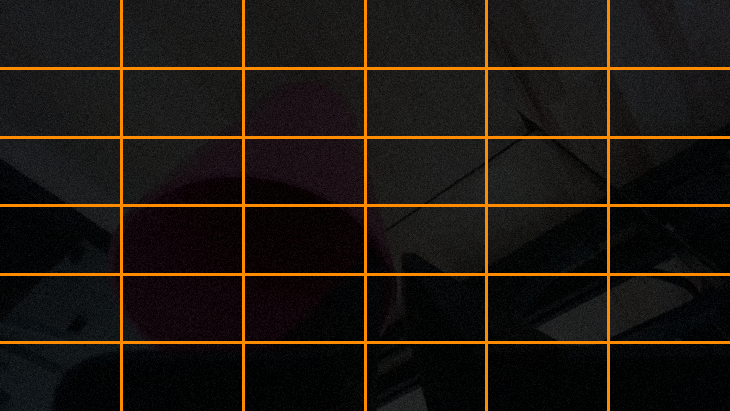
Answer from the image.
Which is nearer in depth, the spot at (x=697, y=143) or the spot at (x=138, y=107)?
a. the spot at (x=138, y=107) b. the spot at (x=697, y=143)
a
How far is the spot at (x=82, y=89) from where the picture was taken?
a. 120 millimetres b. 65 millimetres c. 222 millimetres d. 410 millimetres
c
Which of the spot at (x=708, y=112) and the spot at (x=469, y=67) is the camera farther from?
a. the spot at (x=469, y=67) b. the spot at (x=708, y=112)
b
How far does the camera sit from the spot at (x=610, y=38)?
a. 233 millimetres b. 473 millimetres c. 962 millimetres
a
